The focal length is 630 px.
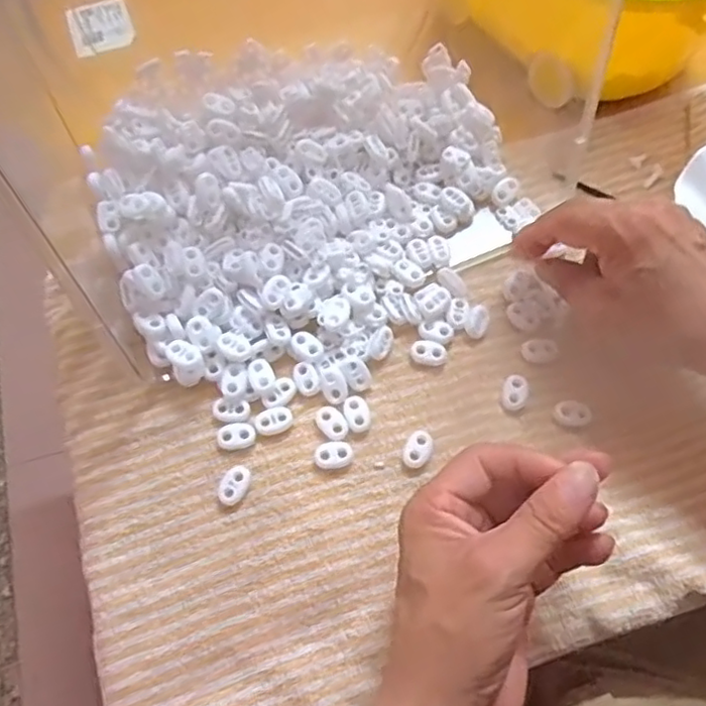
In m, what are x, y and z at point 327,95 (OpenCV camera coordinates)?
(-0.017, -0.170, 0.415)

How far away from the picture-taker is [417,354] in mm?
391

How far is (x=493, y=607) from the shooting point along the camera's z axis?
9.74 inches

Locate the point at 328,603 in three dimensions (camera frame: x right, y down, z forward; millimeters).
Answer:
(-13, 134, 338)

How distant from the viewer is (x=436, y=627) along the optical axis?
0.25 metres

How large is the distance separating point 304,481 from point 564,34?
1.112ft

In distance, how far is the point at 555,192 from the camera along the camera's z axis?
1.431ft

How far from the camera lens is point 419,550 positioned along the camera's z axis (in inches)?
10.95

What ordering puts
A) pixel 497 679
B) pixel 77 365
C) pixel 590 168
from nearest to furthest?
pixel 497 679 → pixel 77 365 → pixel 590 168

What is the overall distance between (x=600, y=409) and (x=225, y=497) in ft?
0.75

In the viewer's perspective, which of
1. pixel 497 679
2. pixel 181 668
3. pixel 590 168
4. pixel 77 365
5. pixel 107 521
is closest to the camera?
pixel 497 679

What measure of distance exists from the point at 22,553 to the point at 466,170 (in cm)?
77.7

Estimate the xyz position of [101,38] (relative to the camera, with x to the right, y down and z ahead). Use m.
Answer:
(-0.209, -0.261, 0.523)

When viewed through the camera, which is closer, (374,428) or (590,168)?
(374,428)

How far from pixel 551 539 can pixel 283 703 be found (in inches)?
6.48

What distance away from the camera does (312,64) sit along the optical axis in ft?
1.36

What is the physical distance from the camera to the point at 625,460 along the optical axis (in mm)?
374

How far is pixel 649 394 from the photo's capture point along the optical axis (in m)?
0.38

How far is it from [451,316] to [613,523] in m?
0.15

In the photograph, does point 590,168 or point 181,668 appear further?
point 590,168

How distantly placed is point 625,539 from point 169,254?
0.31 m

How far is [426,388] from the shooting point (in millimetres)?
387
